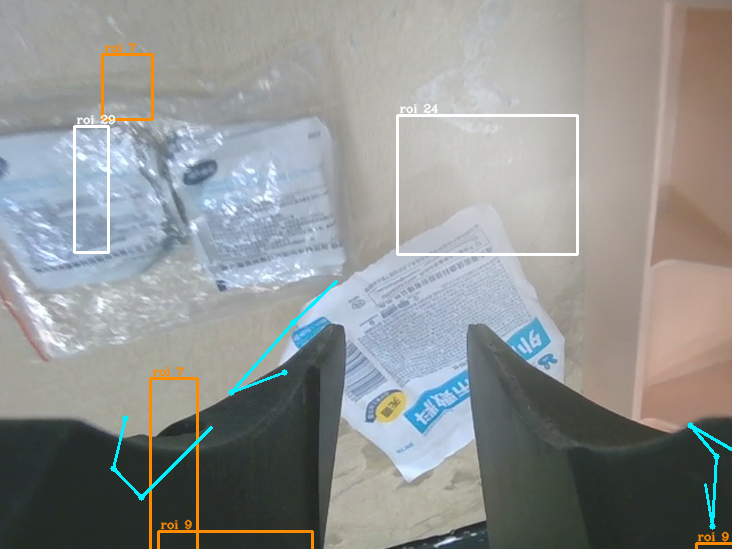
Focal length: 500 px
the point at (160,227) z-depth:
17 cm.
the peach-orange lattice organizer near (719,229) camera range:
16 cm.
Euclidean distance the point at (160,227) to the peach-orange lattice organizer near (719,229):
19 cm.
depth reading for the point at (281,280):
18 cm.
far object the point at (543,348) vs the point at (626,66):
The point at (543,348).
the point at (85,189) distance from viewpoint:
16 cm.
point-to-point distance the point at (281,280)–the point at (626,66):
13 cm.
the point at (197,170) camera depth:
16 cm.
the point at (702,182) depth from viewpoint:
16 cm.
